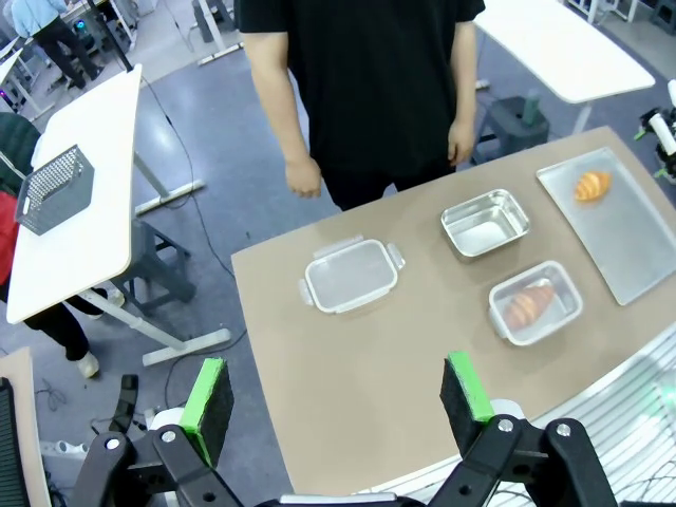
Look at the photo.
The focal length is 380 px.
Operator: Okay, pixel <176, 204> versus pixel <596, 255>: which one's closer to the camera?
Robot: pixel <596, 255>
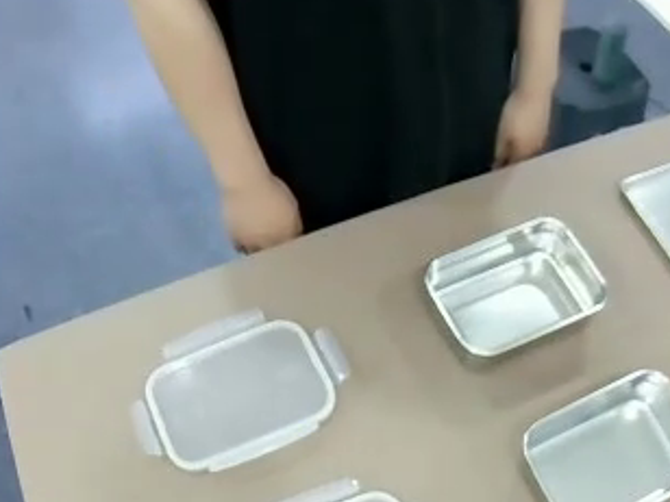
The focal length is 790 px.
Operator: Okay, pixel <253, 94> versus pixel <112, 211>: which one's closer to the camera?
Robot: pixel <253, 94>
